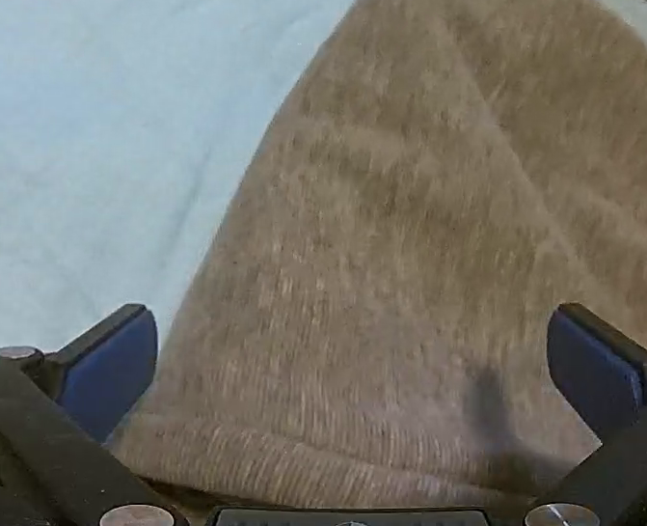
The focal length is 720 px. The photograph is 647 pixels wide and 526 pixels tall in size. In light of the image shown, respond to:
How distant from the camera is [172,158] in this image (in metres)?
0.213

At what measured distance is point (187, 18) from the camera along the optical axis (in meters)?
0.246

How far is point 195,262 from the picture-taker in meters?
0.198

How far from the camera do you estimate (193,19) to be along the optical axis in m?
0.247

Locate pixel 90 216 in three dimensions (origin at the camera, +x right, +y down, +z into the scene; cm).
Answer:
(-6.3, -1.1, 19.1)

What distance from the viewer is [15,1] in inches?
8.57

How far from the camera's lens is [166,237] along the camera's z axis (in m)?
0.198

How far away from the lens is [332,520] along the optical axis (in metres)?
0.068

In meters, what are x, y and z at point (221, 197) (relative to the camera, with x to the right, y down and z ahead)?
(-0.030, -0.019, 0.213)

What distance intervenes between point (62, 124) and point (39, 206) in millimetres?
31

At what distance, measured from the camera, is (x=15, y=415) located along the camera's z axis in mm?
83

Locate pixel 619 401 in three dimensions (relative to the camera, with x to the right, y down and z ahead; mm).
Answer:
(49, 25, 113)

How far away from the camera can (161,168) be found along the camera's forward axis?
209 millimetres
